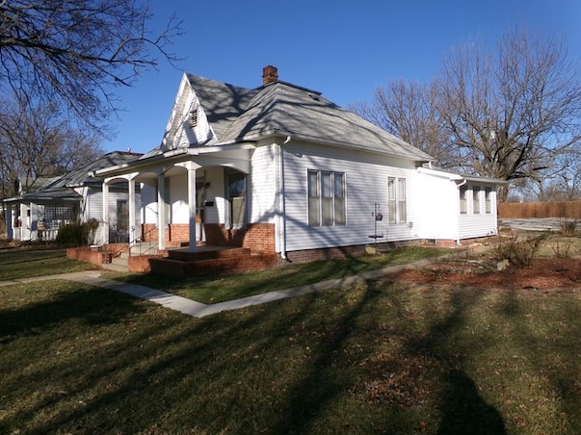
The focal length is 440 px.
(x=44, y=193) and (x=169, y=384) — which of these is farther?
(x=44, y=193)

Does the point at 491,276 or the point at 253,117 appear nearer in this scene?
the point at 491,276

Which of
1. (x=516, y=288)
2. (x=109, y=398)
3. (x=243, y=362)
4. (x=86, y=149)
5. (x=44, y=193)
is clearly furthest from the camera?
(x=86, y=149)

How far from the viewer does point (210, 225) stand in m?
14.9

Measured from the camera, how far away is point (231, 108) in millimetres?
16714

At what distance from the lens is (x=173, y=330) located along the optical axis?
6.51 meters

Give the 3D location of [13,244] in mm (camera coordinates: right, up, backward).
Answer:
(-16034, -1590, -25498)

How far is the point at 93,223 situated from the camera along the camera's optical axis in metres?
21.7

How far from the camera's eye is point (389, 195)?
55.6ft

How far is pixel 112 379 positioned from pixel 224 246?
9396mm

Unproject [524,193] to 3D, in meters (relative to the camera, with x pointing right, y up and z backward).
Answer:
(37.80, 3.82, -70.34)

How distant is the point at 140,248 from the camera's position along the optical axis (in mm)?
14835

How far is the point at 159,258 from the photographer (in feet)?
40.6

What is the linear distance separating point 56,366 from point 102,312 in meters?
2.61

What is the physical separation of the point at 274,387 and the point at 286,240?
8600mm

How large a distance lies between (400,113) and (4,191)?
128 feet

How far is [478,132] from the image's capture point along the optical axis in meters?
29.0

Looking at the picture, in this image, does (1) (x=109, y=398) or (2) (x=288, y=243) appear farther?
(2) (x=288, y=243)

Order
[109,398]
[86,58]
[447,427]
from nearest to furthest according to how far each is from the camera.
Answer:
[447,427]
[109,398]
[86,58]

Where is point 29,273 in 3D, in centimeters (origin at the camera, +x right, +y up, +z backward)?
(-767, -165, -1291)

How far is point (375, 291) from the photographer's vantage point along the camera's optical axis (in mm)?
8664

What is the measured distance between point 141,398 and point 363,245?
11961mm

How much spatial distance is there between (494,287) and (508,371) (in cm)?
435
